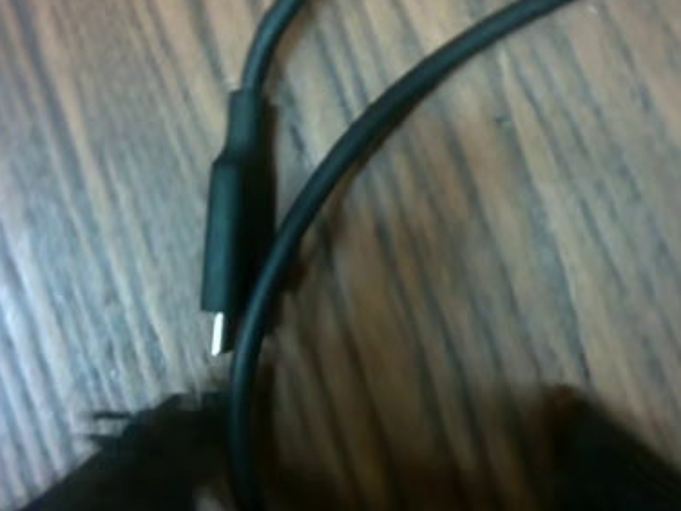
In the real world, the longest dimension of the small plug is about 0.042 m.
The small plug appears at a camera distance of 0.092 m.
